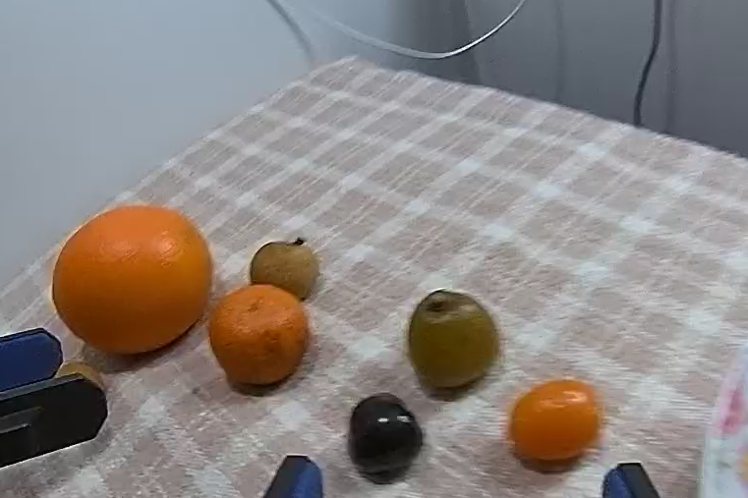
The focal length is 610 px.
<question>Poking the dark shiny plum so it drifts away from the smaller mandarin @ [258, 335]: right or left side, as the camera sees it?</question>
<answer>left</answer>
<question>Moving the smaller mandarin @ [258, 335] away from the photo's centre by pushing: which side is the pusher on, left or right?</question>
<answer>right</answer>
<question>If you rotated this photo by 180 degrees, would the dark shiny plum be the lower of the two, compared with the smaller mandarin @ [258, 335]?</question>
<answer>no</answer>
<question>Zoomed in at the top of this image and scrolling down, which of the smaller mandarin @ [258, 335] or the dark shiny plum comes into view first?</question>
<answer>the smaller mandarin</answer>
